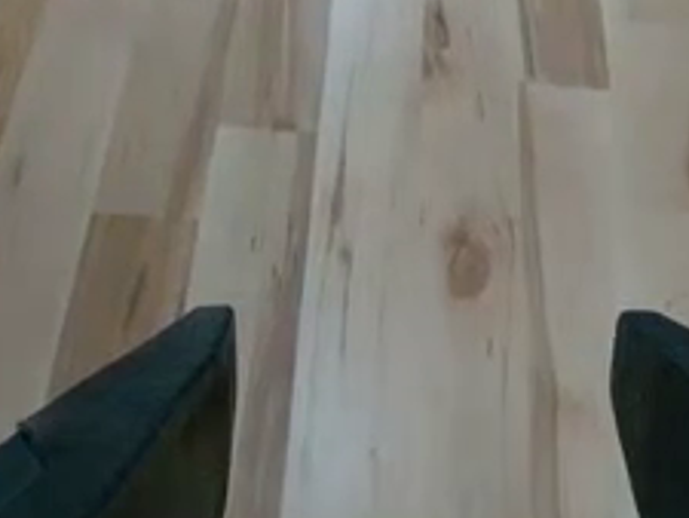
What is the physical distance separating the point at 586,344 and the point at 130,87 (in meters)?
0.224

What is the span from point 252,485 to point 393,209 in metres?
0.128

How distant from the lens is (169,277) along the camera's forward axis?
394 mm

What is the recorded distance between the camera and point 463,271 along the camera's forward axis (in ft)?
1.331

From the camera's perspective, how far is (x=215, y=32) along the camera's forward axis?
1.499 feet

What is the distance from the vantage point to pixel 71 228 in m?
0.401

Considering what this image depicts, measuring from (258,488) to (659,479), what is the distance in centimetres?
27.5

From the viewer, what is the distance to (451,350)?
388 millimetres

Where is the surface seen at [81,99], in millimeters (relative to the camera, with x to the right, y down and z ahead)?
(-115, -70, 432)

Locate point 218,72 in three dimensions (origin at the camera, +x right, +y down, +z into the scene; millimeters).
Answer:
(-57, -85, 445)

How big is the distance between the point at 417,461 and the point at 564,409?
0.061 m

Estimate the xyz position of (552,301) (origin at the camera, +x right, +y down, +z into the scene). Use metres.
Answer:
(0.084, 0.017, 0.402)

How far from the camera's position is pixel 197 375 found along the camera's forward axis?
0.086 meters

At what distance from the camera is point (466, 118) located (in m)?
0.444

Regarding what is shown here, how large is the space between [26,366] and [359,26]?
21.7cm

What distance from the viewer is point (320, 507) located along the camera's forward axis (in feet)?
1.167

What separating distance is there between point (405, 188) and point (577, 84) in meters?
0.104

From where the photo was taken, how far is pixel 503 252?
0.411 metres
